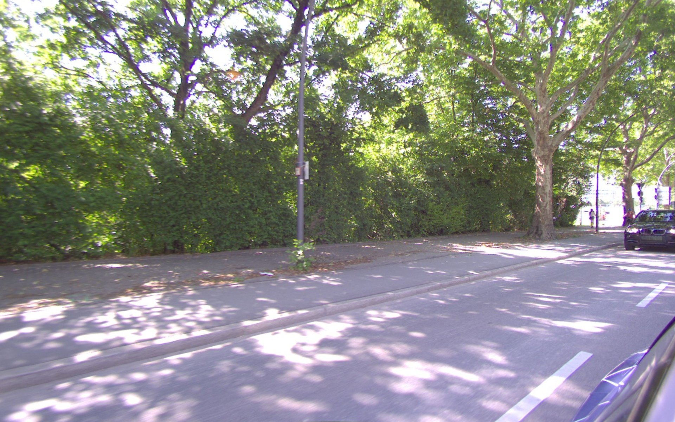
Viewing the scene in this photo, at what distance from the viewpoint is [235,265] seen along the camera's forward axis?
27.4 feet

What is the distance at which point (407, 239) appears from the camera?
15747 millimetres

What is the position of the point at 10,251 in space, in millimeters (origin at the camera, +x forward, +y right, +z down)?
(7886, -7295, 970)

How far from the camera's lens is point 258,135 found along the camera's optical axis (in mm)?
10279

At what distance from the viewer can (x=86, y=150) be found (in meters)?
8.29

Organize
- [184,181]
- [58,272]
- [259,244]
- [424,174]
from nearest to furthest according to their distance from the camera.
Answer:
[58,272]
[184,181]
[259,244]
[424,174]

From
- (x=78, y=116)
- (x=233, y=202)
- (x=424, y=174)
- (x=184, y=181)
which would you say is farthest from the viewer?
(x=424, y=174)

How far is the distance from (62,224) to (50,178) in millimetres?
1627

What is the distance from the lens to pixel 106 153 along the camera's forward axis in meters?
8.29

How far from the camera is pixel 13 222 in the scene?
7.47 m

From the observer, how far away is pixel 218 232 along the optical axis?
1023 centimetres

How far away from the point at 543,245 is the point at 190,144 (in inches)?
554

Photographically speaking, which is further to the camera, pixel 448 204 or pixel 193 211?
pixel 448 204

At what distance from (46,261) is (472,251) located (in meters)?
12.0

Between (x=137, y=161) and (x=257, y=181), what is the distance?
11.0 feet

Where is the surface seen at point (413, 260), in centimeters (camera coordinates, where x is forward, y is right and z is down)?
(971, 225, 144)

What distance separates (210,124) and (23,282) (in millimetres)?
5537

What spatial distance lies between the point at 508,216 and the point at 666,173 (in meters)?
40.2

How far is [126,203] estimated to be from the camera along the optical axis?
28.1 feet

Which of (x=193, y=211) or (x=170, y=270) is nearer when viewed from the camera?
(x=170, y=270)

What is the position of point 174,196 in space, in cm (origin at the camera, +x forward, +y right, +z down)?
(928, -422, -27)

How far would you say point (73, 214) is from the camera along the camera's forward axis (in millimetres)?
8033

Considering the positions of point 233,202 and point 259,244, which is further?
point 259,244
